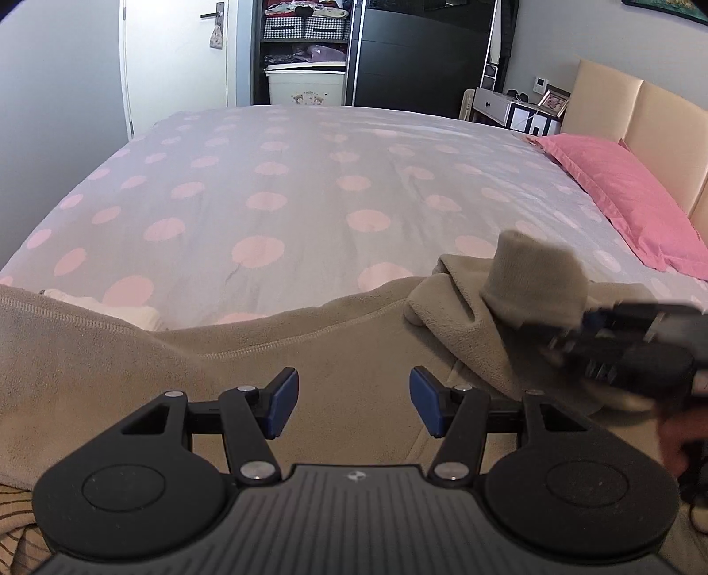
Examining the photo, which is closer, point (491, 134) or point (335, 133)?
point (335, 133)

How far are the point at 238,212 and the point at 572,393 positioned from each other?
1.717 ft

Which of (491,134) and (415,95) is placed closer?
(491,134)

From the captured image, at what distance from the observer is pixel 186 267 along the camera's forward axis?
1.302ft

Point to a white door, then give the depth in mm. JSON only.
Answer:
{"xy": [177, 53], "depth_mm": 1552}

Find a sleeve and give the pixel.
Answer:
(536, 279)

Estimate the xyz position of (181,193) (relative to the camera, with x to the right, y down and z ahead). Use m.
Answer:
(-0.335, -0.197, 0.556)

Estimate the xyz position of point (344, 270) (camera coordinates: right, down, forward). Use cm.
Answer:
(-1.5, -3.2, 42.4)

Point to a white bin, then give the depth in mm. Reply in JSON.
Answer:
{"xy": [305, 86], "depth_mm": 2016}

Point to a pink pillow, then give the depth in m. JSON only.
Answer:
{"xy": [620, 195], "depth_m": 0.726}

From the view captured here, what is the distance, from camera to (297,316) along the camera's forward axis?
0.309 metres

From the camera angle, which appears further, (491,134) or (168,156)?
(491,134)

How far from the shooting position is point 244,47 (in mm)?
1628

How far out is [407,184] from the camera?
657 millimetres

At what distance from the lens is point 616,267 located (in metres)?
0.537

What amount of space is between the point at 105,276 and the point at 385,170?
58.8 cm

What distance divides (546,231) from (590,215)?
0.951 feet

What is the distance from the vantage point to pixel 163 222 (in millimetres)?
475

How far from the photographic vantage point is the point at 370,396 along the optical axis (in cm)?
26.9

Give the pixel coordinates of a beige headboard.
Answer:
(642, 111)

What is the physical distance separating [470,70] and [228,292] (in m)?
2.428

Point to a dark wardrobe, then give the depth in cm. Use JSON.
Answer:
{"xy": [421, 53], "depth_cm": 181.3}

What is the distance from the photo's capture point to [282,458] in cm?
22.0
